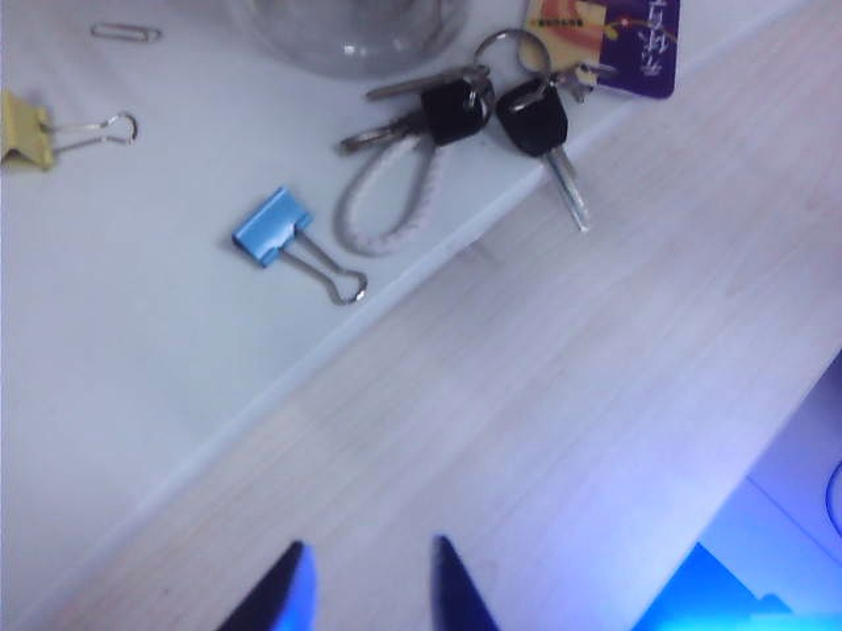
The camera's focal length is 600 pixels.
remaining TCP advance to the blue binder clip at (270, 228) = 13.4cm
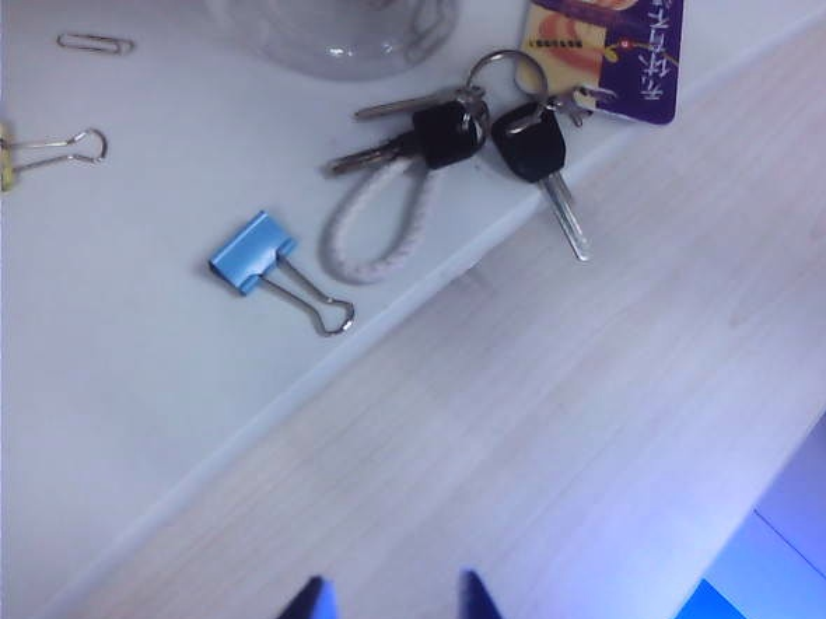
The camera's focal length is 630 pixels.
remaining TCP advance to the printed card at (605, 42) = 23.3cm
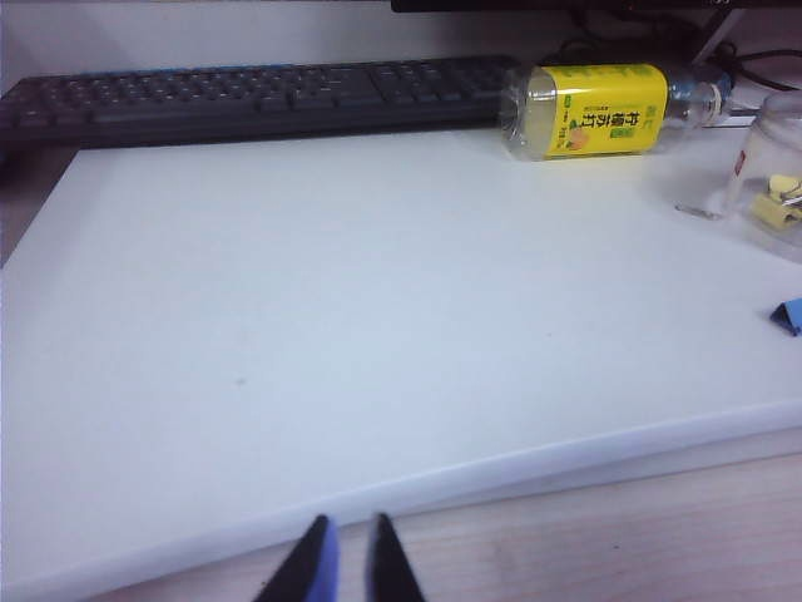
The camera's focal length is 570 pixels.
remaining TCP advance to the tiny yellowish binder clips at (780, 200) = 25.7cm
